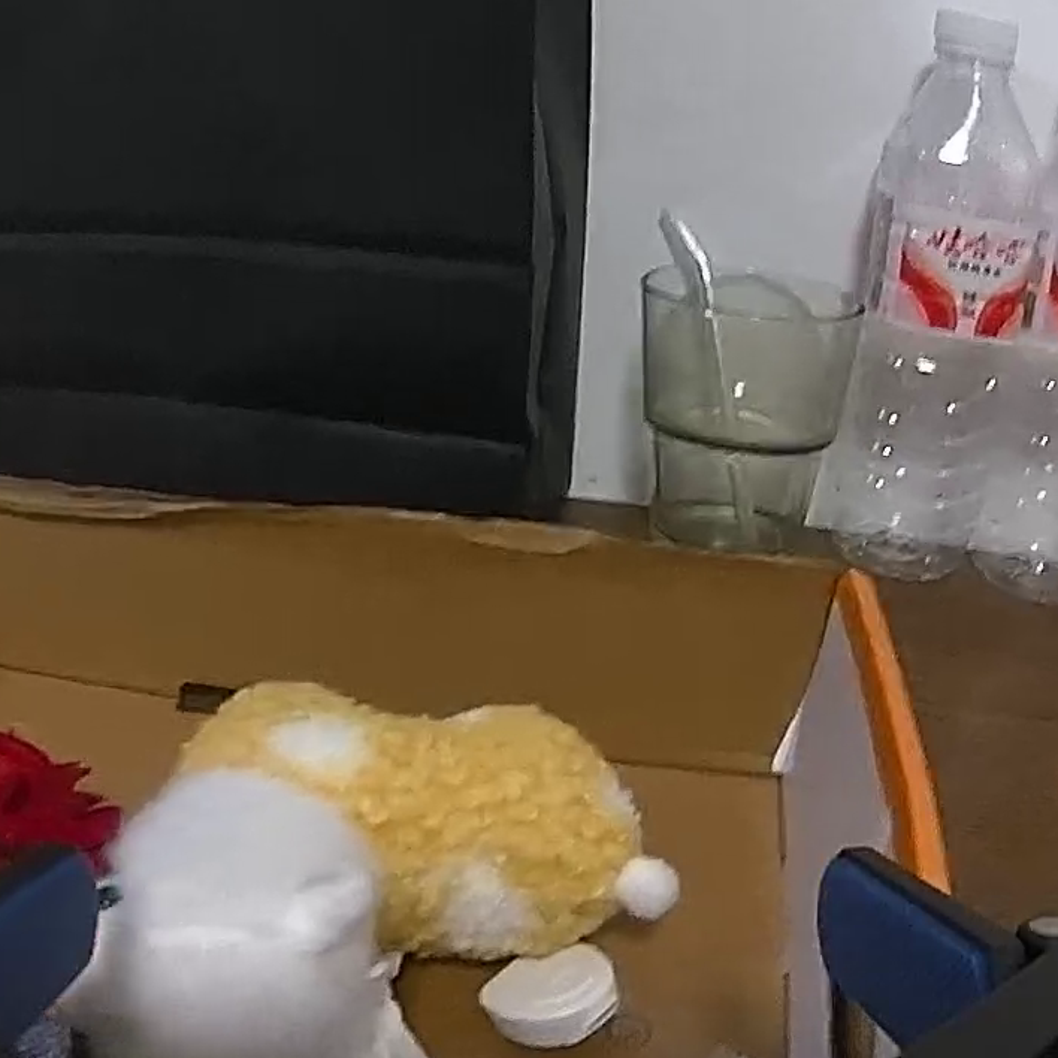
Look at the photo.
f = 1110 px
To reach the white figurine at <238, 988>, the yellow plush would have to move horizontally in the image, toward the left.
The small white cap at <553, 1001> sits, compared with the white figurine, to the right in the photo.
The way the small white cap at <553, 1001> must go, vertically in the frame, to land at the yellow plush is up.
